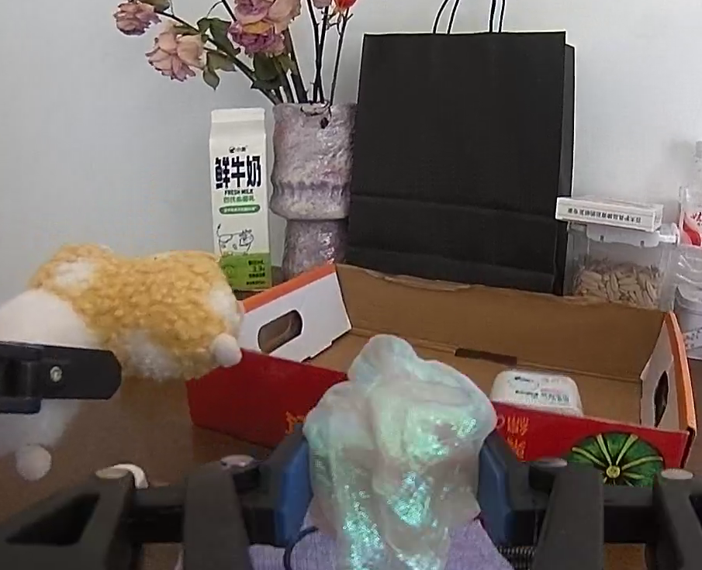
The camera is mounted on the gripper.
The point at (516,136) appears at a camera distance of 58.9 centimeters.
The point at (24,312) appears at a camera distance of 20.0 centimeters.
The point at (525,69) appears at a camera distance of 56.7 centimeters.
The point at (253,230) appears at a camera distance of 72.6 centimeters.
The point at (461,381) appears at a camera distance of 13.0 centimeters.
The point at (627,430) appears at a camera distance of 26.2 centimeters.
